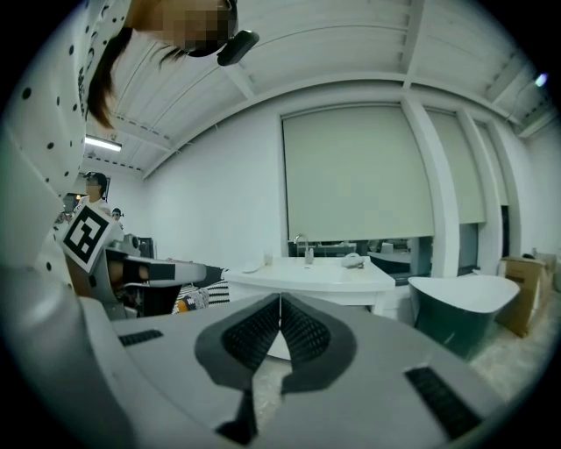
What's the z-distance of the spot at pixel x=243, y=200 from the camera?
1.39 meters.

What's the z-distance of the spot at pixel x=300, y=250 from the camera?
1.90 meters.

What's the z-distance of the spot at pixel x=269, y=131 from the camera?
1.33 meters.

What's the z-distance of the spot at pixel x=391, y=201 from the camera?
1.06 meters.

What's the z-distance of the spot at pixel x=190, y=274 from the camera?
0.14 meters.

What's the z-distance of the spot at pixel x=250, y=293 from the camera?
0.79 meters.

